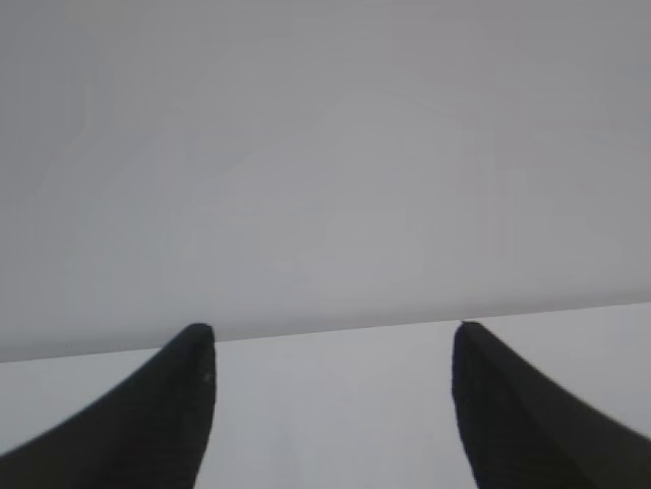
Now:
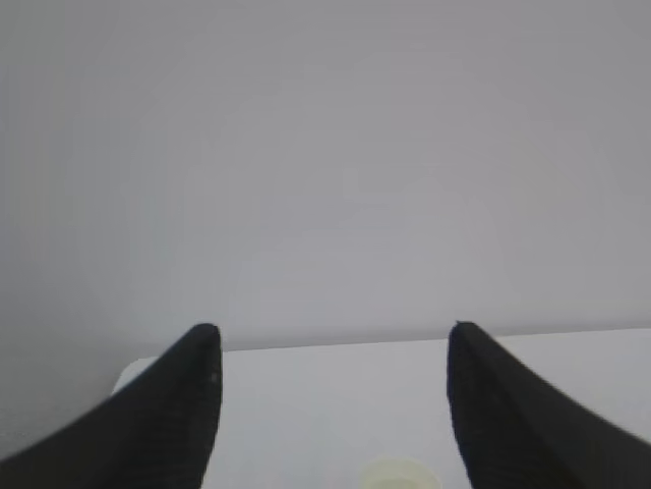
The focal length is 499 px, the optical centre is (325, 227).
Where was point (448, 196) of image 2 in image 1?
[389, 115]
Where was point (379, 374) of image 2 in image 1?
[291, 383]
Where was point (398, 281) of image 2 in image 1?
[318, 248]
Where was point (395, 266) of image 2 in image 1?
[314, 225]
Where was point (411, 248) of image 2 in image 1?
[337, 196]
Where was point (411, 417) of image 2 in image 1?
[340, 446]
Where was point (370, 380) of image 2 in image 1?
[277, 393]
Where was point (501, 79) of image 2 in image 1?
out of view
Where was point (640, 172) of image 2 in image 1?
[636, 91]
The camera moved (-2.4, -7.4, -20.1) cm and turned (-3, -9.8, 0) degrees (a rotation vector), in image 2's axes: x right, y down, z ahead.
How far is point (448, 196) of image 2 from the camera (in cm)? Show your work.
In image 1: (389, 115)
Lens distortion: small
Corrected for the turn = (389, 115) rotated by (3, 9.8, 0) degrees = (480, 82)
Parallax in y = 82 - 196 = -114 px
Pixels from centre = 82 - 227 = -145 px
Depth = (focal length * move down - pixels from centre * move ahead) / parallax = (499 * (-7.4) - (-145) * (-20.1)) / (-114) = (-3692.6 - 2914.5) / (-114) = -6607.1 / (-114) = 58.0 cm
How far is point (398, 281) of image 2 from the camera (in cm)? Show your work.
In image 1: (318, 248)
Lens distortion: small
Corrected for the turn = (318, 248) rotated by (3, 9.8, 0) degrees = (404, 222)
Parallax in y = 222 - 281 = -59 px
Pixels from centre = 222 - 227 = -5 px
Depth = (focal length * move down - pixels from centre * move ahead) / parallax = (499 * (-7.4) - (-5) * (-20.1)) / (-59) = (-3692.6 - 100.5) / (-59) = -3793.1 / (-59) = 64.3 cm
